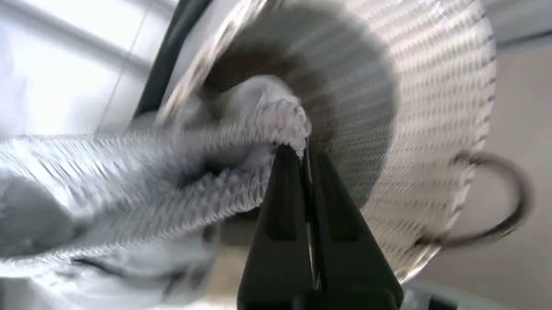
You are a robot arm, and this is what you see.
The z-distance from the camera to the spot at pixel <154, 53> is 63 centimeters.
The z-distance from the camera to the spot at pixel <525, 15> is 101 centimeters.
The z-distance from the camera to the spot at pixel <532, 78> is 86 centimeters.
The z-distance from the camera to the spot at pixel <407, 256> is 32 centimeters.
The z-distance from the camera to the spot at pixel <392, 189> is 43 centimeters.
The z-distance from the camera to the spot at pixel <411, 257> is 31 centimeters.
